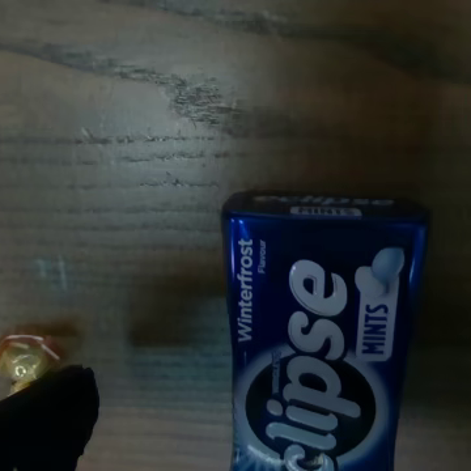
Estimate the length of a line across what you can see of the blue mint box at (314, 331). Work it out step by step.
Real span ≈ 3.4 cm
Edges: (230, 331), (411, 331)
Span in pixels = 411 − 230 = 181 px
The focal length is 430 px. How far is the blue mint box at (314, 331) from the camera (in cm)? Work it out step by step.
Distance = focal length × real span / span in pixels = 430 × 3.4 / 181 = 8.1 cm
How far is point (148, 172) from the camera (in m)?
0.10
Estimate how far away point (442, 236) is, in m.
0.10
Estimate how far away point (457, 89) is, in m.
0.09
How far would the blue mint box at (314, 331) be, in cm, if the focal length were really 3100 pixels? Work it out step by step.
Distance = focal length × real span / span in pixels = 3100 × 3.4 / 181 = 58.2 cm
